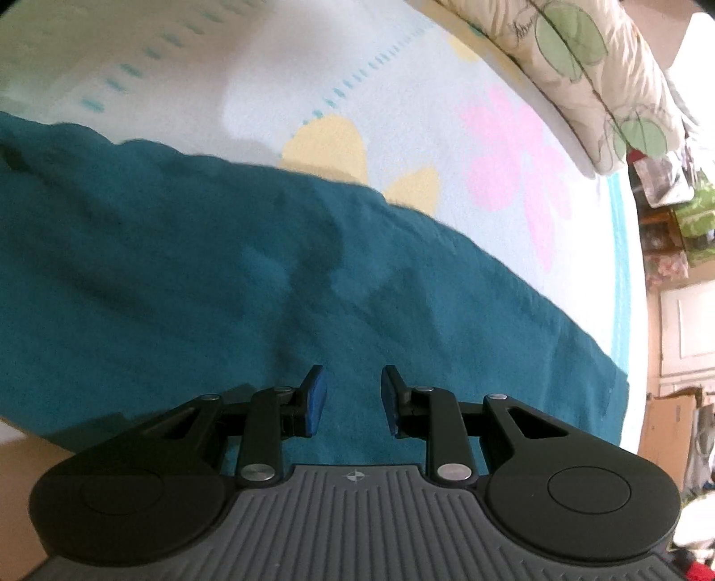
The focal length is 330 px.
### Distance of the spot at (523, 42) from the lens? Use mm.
About 384 mm.

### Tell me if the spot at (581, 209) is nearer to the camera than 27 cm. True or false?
False.

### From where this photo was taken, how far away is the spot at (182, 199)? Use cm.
About 15.7 cm.

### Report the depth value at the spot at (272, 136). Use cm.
About 21.2 cm.

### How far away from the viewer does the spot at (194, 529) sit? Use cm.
About 4.0 cm.

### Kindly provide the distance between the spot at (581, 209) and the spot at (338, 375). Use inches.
About 19.5 in.

